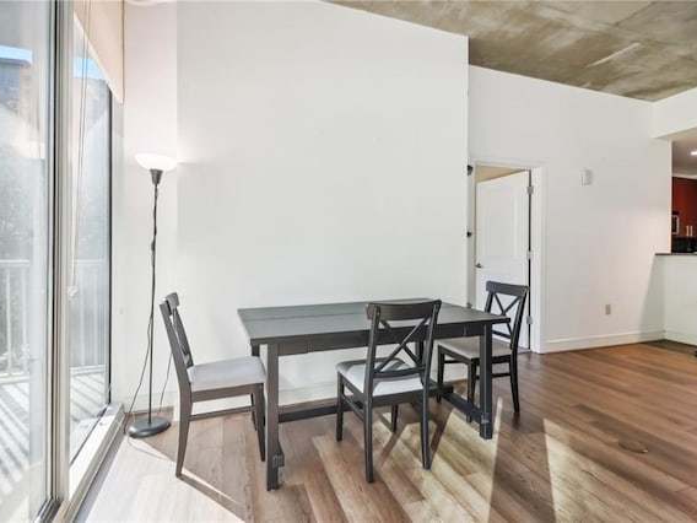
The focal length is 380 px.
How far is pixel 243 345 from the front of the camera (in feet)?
9.19

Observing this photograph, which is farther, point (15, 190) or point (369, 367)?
point (369, 367)

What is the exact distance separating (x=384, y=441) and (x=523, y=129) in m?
3.57

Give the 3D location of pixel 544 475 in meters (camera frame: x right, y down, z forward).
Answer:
(1.03, 1.12, 1.98)

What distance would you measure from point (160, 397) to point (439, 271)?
2430 mm

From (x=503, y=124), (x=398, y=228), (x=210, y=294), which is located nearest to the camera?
(x=210, y=294)

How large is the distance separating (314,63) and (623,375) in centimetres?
393

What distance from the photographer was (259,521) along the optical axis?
1675 mm

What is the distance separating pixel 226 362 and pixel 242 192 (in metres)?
1.22

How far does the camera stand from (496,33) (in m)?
3.35

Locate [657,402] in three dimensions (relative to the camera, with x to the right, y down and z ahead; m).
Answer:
(2.41, 1.10, 2.94)

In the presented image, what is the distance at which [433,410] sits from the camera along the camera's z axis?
9.15 ft

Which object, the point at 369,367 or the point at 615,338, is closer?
the point at 369,367

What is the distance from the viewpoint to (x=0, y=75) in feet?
4.07

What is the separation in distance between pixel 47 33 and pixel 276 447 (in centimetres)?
205

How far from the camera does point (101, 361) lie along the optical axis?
8.48 ft

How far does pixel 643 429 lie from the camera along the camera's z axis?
8.20 feet

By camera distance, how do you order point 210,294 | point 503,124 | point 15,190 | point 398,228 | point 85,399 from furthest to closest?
1. point 503,124
2. point 398,228
3. point 210,294
4. point 85,399
5. point 15,190

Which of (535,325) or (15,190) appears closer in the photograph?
(15,190)

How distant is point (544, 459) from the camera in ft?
6.98

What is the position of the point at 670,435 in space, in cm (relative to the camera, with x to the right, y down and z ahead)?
(207, 111, 241)

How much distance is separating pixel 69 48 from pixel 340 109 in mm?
1843

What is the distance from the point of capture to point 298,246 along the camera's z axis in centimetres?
294
